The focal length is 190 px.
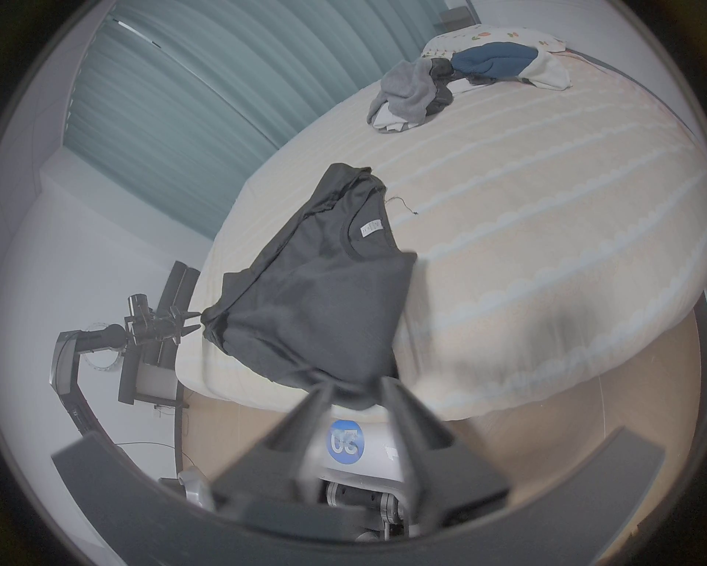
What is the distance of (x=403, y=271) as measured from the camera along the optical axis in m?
0.177

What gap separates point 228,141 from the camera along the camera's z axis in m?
1.205

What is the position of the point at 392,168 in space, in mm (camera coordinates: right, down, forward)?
(72, -208, 310)

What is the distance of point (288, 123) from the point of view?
1.180m

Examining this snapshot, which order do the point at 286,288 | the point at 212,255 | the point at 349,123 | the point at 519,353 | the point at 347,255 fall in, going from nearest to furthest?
the point at 519,353 < the point at 347,255 < the point at 286,288 < the point at 349,123 < the point at 212,255

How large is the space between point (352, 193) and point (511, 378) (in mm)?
348

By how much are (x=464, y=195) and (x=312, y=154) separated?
611 millimetres

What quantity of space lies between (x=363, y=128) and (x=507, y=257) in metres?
0.550

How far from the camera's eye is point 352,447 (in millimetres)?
306

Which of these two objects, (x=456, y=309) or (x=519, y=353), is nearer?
(x=519, y=353)

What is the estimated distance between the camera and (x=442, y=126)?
285 millimetres

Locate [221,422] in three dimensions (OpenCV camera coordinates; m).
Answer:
(-0.972, 1.021, 1.045)

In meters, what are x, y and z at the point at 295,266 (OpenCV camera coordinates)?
(-0.102, -0.031, 0.335)

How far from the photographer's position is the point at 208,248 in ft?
7.188

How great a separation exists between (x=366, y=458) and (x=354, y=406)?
0.811 ft

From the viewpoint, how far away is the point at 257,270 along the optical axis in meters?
0.418

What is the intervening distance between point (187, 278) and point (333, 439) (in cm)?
251.2

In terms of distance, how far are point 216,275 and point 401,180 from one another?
735 mm

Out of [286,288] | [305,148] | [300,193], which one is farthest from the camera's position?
[305,148]

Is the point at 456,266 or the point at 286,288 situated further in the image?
the point at 286,288

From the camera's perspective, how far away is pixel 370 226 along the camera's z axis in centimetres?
27.6

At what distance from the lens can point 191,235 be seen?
198.9 cm

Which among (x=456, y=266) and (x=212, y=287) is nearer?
(x=456, y=266)
